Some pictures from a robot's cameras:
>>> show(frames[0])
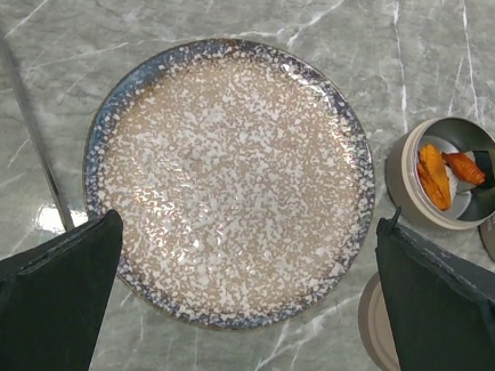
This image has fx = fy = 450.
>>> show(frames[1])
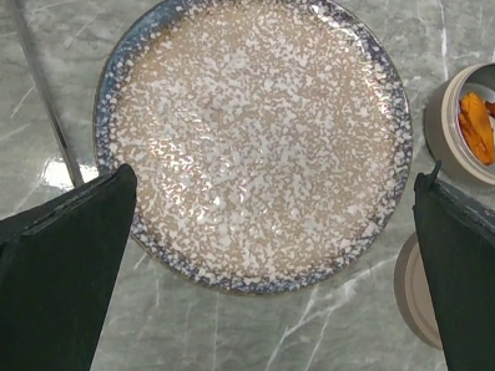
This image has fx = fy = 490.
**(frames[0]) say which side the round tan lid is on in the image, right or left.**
Right.

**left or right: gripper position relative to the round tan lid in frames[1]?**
Left.

